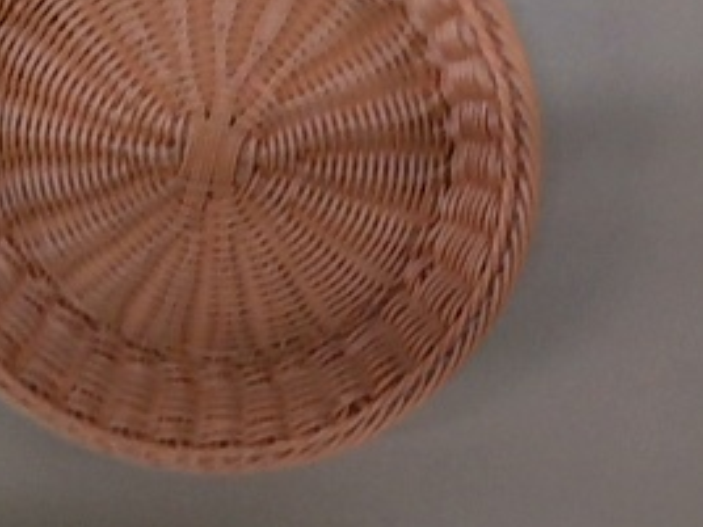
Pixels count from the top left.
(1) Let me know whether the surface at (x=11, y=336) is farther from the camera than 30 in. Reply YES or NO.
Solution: NO
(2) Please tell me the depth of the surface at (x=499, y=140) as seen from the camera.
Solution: 17.3 in
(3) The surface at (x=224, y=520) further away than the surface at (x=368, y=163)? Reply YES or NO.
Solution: YES
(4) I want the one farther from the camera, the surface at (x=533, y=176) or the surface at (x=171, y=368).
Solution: the surface at (x=171, y=368)
